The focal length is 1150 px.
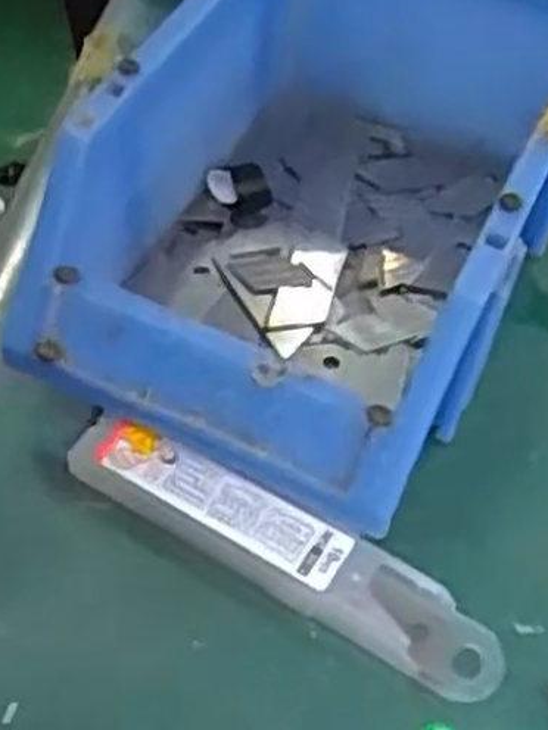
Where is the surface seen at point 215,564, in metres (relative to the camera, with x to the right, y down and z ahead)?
(-0.016, 0.054, 0.309)

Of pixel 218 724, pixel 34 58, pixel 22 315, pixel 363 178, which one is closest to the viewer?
pixel 218 724

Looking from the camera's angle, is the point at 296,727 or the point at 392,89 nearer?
the point at 296,727

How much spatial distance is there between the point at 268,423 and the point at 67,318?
0.205ft

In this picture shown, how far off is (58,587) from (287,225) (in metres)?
0.149

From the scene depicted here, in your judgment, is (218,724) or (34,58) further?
(34,58)

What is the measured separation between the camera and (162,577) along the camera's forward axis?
30.9 cm

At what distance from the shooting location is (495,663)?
0.993 ft

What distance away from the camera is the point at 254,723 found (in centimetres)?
28.6

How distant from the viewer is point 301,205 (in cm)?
39.3

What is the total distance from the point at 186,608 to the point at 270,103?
0.609 feet

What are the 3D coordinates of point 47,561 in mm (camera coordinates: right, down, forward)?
(-61, 53, 308)

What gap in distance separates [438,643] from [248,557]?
55 millimetres

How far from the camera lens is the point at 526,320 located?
0.378 m

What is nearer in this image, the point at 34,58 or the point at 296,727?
the point at 296,727

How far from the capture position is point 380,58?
411 millimetres

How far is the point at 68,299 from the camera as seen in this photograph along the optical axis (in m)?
0.311

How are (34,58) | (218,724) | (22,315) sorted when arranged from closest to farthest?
(218,724) → (22,315) → (34,58)

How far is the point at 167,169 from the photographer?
0.362 meters

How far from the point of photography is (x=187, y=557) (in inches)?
12.25

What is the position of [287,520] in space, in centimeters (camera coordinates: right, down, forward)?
(0.4, 4.2, 30.8)

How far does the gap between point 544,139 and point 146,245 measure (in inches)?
5.12

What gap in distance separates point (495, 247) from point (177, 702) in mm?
141
